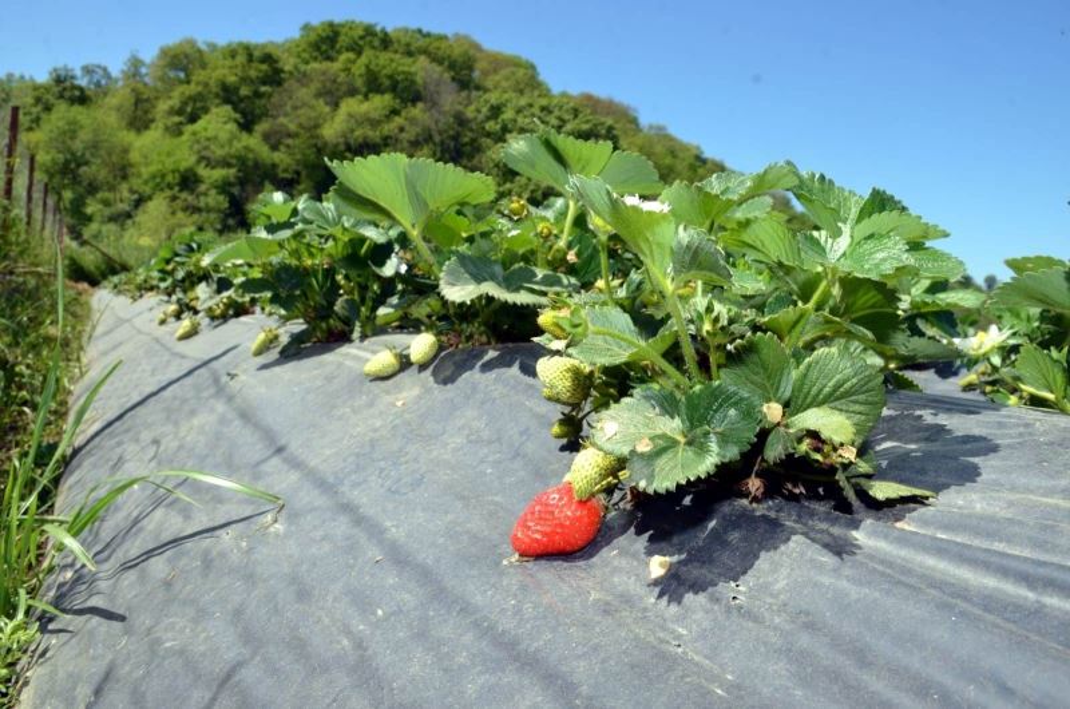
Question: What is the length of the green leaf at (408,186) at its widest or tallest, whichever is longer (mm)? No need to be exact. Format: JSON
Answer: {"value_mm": 93}

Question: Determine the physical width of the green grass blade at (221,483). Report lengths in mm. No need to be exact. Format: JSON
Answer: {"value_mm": 5}

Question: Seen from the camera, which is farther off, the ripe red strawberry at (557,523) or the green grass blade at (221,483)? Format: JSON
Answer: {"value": "green grass blade"}

